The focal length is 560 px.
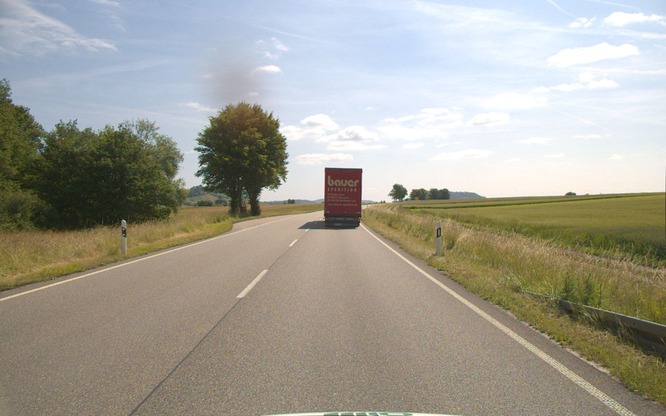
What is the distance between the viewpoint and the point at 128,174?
59.3 meters

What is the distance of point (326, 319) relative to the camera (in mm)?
7639

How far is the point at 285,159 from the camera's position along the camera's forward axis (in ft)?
235

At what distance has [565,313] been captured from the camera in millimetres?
7734

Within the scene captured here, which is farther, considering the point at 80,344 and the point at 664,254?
the point at 664,254

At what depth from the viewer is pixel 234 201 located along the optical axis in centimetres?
6639

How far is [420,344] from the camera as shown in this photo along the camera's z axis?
641cm

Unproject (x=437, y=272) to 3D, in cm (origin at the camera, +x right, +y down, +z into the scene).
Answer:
(235, 155, 1336)

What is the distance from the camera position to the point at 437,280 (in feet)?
38.9

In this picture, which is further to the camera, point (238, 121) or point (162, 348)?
point (238, 121)

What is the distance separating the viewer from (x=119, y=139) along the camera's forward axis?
61163mm

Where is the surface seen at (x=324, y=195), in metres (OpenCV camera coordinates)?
(-0.95, -0.56, 37.00)

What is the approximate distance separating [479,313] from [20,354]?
5868 mm

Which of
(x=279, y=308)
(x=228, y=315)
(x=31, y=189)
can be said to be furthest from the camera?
(x=31, y=189)

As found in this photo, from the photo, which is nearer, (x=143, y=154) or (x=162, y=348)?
(x=162, y=348)

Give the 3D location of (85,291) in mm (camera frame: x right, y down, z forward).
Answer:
(-4540, 1484, 10059)

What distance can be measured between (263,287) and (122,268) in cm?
504

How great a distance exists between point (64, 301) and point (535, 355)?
281 inches

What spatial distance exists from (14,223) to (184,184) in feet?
88.6

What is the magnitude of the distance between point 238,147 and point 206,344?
59.5 m

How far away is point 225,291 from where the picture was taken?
10102 millimetres

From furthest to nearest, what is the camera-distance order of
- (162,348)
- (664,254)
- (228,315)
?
(664,254), (228,315), (162,348)

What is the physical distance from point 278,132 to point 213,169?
954cm
